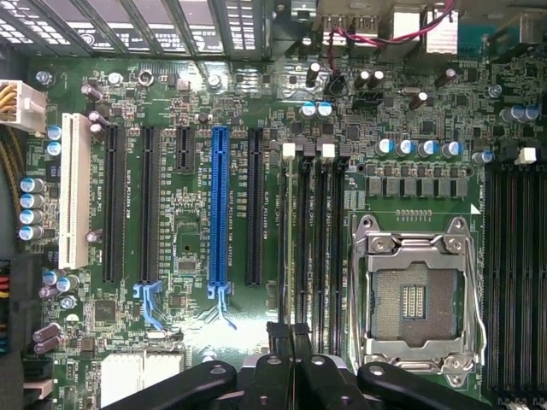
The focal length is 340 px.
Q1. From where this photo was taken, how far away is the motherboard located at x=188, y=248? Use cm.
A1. 20.1 centimeters

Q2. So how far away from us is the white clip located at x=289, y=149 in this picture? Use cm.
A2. 18.5 centimeters

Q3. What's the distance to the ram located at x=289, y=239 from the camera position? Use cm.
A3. 20.1 centimeters

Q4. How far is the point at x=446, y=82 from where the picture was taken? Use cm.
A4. 20.0 centimeters

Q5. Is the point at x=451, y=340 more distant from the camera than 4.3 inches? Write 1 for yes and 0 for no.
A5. 1

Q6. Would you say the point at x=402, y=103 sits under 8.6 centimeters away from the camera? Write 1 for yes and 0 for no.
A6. 0

